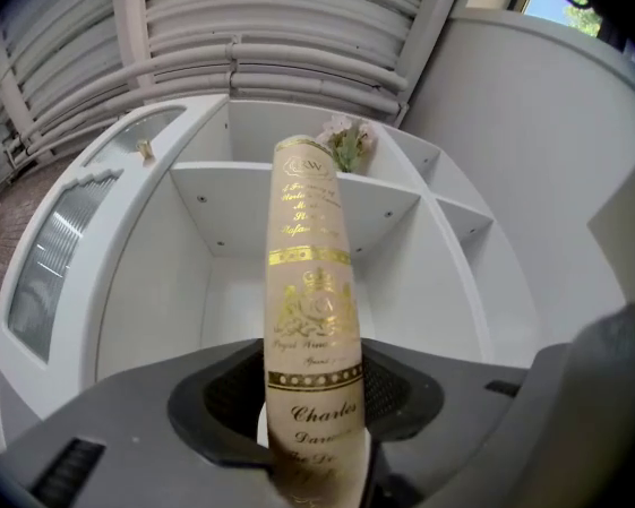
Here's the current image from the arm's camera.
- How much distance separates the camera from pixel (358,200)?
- 27.3 cm or so.
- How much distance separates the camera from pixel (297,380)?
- 5.8 cm or so.
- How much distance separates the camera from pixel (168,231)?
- 19.1 cm or so.
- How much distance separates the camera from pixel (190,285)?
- 26.6 cm or so.
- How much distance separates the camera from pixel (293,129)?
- 42.0 cm or so.
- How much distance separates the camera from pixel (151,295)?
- 15.5 cm or so.
